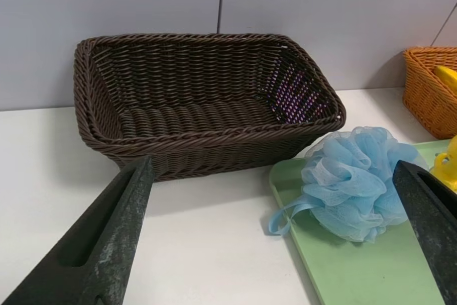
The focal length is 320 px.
how long is the thing, the dark basket located at <215, 102>
Measure in centimeters. I make the dark basket located at <215, 102> about 29.5 cm.
I'd like to know the width of the dark basket located at <215, 102>. Measure in centimeters. That'd be about 19.1 cm.
